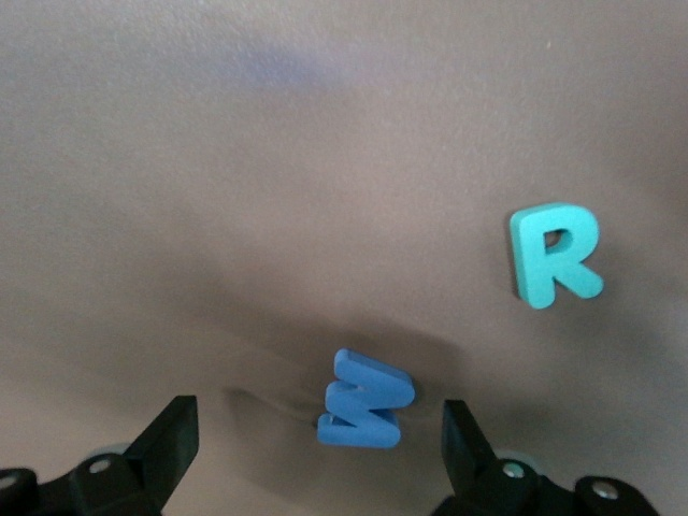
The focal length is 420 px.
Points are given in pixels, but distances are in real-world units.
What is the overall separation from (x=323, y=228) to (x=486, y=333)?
0.07m

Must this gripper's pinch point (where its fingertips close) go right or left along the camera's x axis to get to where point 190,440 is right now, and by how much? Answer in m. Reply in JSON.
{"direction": "left", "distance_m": 0.044}

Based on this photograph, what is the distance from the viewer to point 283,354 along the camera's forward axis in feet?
0.51

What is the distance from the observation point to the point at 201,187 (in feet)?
0.45

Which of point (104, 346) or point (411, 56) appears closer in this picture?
point (411, 56)

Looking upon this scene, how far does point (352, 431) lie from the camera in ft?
0.51

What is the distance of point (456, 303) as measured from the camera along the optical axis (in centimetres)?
14.9

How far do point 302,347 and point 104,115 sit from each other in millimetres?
102

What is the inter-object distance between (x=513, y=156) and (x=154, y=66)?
116 millimetres

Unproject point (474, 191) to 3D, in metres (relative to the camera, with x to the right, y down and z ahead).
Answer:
(0.042, -0.023, 0.138)

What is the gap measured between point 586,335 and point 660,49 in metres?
0.10

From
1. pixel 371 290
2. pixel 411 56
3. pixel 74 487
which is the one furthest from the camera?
pixel 371 290

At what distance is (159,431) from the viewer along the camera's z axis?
12.2 centimetres

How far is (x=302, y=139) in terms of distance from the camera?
13.3 cm

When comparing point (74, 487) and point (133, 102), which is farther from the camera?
point (133, 102)

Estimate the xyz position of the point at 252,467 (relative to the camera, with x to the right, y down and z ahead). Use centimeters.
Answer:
(-3.9, 8.4, 17.1)

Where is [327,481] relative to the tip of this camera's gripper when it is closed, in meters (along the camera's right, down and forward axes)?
(0.002, 0.029, 0.008)

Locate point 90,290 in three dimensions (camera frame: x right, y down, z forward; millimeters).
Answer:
(-92, 10, 149)

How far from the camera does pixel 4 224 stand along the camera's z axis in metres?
0.14

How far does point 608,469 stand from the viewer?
0.17m

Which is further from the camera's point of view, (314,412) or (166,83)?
(314,412)

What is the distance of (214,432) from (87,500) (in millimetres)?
78

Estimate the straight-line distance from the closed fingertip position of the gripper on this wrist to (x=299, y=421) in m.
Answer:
0.009

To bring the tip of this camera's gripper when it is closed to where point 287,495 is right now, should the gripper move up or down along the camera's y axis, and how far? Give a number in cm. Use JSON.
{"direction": "down", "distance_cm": 3.6}

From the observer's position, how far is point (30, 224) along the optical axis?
0.14 metres

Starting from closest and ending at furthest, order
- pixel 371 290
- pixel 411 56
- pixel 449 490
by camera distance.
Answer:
1. pixel 411 56
2. pixel 371 290
3. pixel 449 490

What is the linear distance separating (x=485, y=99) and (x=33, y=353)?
0.18 meters
